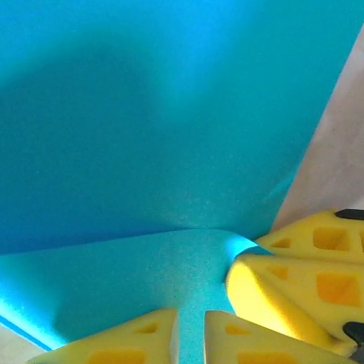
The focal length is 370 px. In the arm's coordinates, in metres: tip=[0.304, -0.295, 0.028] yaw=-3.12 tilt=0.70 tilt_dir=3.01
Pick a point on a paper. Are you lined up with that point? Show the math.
Paper: pixel (129, 104)
Spot straight below the gripper: (171, 307)
Offset right in the picture ~ -0.006 m
Offset up in the picture ~ 0.056 m
Picture right, in the arm's axes = (cos(yaw), sin(yaw)) = (cos(-3.12), sin(-3.12)) = (-1.000, -0.022)
Picture up, in the arm's axes = (-sin(yaw), cos(yaw)) = (0.022, -1.000)
Move = offset right * picture right + offset up * picture up = -0.006 * (-1.000, -0.022) + 0.056 * (0.022, -1.000) = (0.007, -0.056) m
New position = tip + move = (0.304, -0.295) + (0.007, -0.056) = (0.311, -0.351) m
Distance to move = sqrt(0.007**2 + (-0.056)**2) = 0.056 m
Lined up (within 0.02 m)? 0.056 >= 0.02, so no
